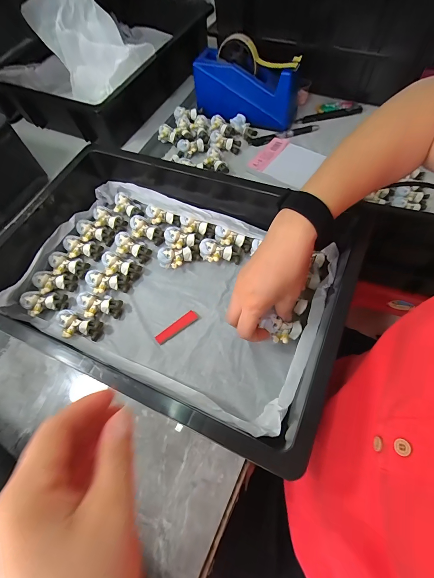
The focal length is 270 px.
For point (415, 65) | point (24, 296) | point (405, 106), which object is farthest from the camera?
point (415, 65)

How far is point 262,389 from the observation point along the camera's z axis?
326 mm

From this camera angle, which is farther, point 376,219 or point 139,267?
point 376,219

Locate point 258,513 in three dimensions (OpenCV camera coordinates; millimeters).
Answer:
(59, 319, 375)

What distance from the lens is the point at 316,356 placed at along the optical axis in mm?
311

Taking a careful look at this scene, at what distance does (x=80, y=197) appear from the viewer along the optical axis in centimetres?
49.5

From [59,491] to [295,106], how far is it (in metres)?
0.640

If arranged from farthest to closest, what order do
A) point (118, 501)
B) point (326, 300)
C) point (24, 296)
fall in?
point (24, 296), point (326, 300), point (118, 501)

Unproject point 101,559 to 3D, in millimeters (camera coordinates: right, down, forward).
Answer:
(-49, 115, 112)

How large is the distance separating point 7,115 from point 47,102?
0.153 meters

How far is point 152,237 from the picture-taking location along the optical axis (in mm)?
448

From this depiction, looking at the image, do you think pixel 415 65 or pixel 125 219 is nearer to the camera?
pixel 125 219

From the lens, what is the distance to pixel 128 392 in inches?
10.01

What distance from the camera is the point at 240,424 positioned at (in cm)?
28.1

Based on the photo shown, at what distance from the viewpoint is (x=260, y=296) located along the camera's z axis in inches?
10.97

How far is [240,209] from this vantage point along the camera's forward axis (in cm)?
44.2

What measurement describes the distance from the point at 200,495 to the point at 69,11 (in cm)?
78.4

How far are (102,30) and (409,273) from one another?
0.775 meters

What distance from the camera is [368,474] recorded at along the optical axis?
21.9cm

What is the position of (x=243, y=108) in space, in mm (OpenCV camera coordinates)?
(52, -348, 544)

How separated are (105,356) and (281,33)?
0.605m

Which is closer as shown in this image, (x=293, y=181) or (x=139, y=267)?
(x=139, y=267)

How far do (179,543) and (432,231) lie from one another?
585 millimetres
